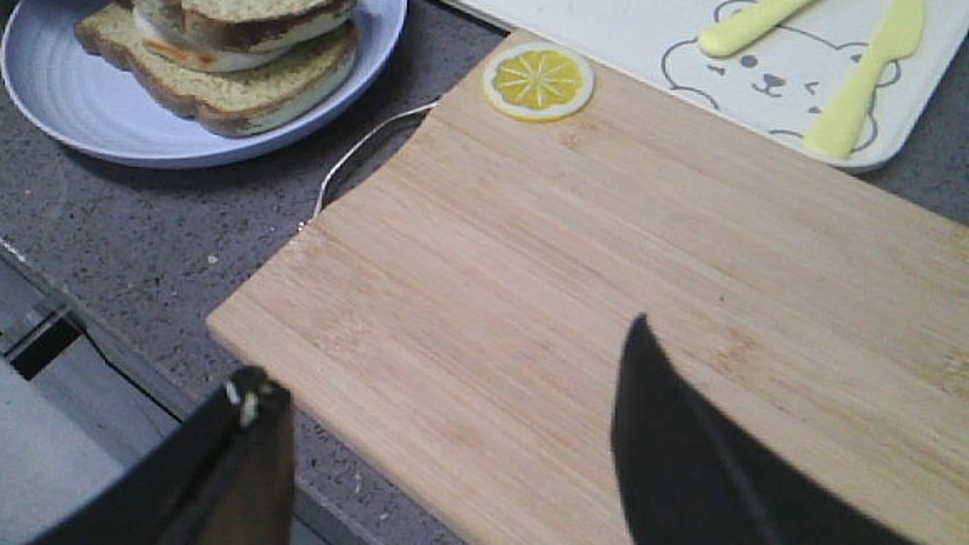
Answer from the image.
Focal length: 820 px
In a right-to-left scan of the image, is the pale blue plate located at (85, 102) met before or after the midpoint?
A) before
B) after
B
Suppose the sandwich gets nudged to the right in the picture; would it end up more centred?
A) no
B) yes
B
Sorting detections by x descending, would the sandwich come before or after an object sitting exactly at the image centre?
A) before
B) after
B
